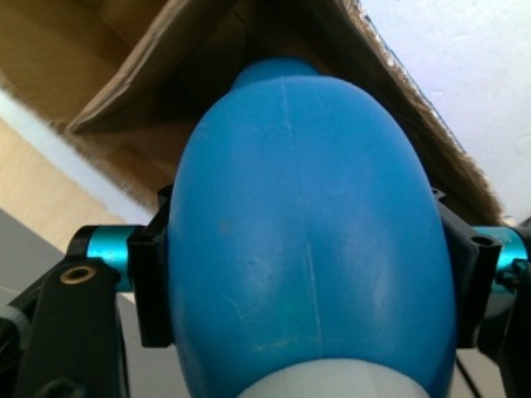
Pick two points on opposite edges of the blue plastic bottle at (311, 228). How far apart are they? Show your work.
Real size ≈ 6.1 cm
Opposite edges: (170, 228), (440, 228)
Size in the image = 440 − 170 = 270 px
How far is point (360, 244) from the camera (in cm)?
7.0
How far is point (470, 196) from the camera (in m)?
0.133
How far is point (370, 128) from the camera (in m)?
0.084
